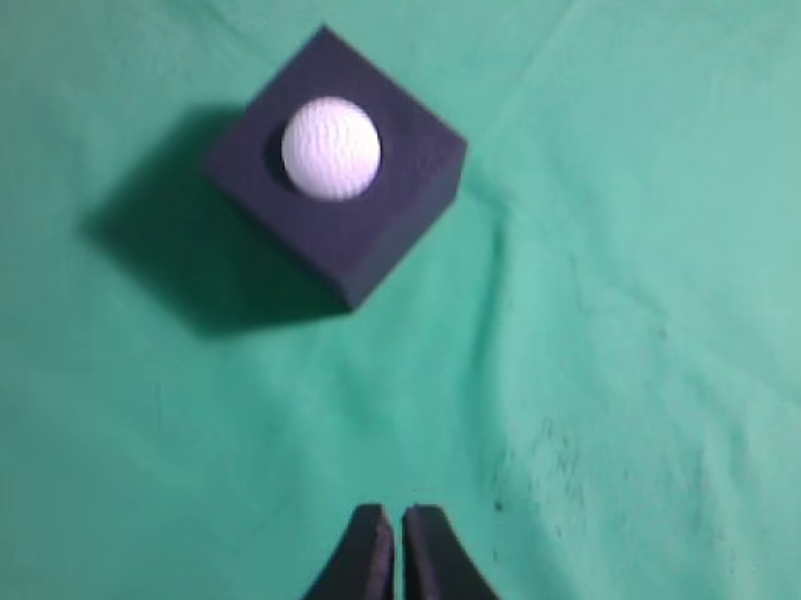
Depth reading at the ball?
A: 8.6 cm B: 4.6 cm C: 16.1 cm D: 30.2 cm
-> D
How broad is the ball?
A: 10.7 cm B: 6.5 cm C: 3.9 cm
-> C
